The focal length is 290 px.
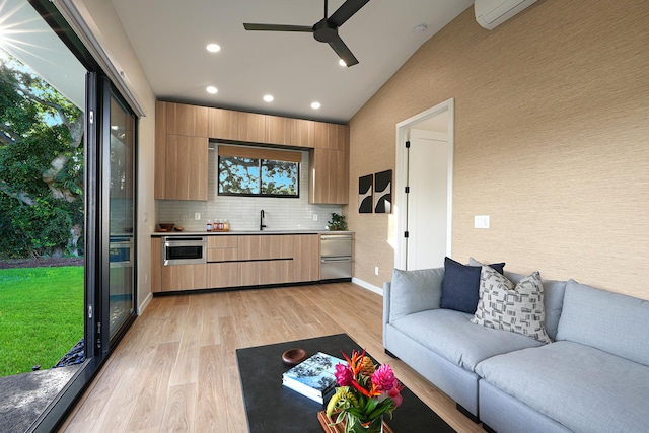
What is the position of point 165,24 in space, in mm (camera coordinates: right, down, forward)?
(-1588, -1918, 2926)

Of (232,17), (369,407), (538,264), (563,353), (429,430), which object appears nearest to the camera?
(369,407)

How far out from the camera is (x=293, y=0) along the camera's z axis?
2783mm

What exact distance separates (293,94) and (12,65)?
11.4 ft

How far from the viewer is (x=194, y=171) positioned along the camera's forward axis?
448 centimetres

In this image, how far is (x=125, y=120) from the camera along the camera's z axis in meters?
2.93

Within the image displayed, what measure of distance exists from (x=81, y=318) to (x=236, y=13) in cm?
305

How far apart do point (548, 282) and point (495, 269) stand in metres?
0.35

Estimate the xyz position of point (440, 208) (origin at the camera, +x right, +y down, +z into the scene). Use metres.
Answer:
(1.69, -0.12, 4.27)

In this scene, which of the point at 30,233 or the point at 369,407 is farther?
the point at 30,233

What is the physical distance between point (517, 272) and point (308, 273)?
3.09 m

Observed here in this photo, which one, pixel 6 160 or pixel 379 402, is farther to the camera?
pixel 6 160

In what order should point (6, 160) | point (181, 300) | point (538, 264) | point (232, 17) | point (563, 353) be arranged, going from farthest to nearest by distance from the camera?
1. point (181, 300)
2. point (232, 17)
3. point (538, 264)
4. point (563, 353)
5. point (6, 160)

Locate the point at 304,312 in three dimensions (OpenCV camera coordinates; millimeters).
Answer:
(-238, 1160, 3520)

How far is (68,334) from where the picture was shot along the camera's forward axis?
2.25 m

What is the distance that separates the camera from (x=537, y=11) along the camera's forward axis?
239 cm

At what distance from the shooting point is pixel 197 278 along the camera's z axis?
168 inches

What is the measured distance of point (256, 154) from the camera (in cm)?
505

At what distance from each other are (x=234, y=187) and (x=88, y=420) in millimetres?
3740

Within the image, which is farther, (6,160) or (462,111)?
(462,111)

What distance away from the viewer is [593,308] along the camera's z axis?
5.68 feet

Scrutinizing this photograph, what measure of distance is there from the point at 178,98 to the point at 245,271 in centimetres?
281

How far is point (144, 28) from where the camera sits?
2.94 meters
